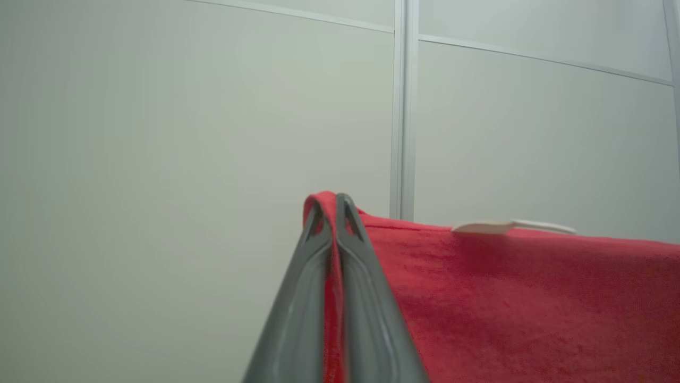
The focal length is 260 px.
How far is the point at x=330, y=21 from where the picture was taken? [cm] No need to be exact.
64 cm.
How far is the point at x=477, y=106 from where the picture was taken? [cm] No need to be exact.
72 cm.
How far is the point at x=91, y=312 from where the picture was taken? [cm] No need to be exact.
51 cm.
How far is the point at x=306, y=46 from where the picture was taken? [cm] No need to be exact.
63 cm.
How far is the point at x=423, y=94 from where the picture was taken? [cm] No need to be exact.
69 cm.
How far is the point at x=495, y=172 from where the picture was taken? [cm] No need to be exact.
72 cm.
